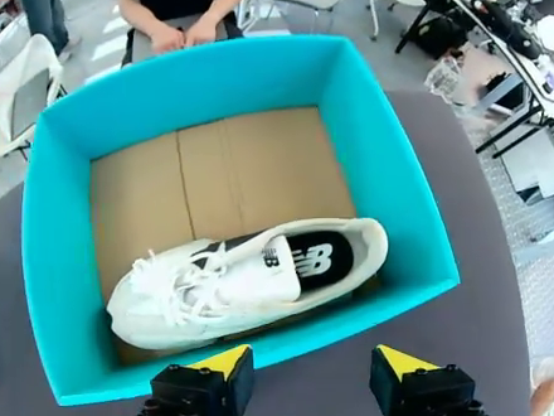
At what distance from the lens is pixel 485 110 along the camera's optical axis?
5.099 ft

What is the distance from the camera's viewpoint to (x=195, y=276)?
0.21 m

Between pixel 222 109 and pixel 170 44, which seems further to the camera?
pixel 170 44

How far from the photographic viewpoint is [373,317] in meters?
0.17

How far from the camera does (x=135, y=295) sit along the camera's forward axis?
21.6 cm

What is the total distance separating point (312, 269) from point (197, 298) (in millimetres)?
119

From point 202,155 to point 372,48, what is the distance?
194.5 cm

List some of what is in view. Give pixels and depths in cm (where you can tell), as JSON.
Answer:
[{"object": "white shoe", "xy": [246, 275], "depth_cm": 20.7}, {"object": "teal shoebox", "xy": [58, 257]}]

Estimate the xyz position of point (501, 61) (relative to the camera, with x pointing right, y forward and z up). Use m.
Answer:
(2.876, 2.227, 2.235)

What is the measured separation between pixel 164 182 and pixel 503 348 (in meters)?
0.61

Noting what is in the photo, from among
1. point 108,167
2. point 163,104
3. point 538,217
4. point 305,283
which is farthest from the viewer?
point 538,217

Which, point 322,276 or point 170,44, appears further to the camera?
point 170,44

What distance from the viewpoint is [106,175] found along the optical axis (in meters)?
0.32

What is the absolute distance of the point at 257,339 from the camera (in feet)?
0.74

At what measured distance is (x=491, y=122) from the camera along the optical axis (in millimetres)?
1582

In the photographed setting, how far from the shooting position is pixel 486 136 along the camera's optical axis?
4.955 ft

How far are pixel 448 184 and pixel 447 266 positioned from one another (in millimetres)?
260

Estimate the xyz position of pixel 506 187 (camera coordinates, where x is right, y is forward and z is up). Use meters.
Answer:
(1.664, 1.416, 0.239)
